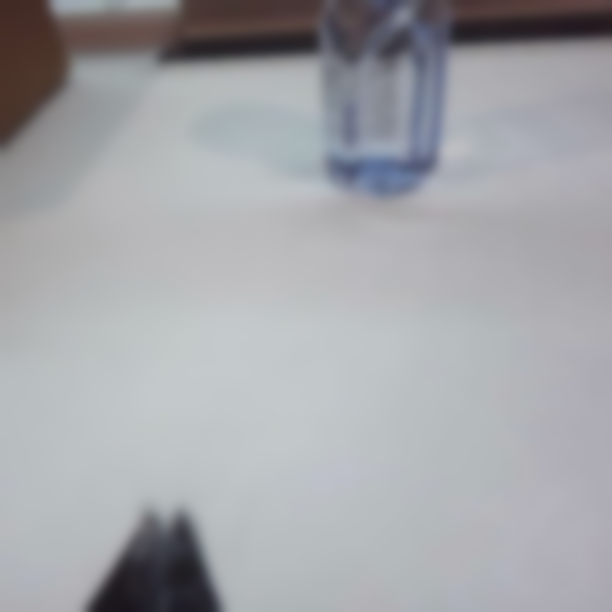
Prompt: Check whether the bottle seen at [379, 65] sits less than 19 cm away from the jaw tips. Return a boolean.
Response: false

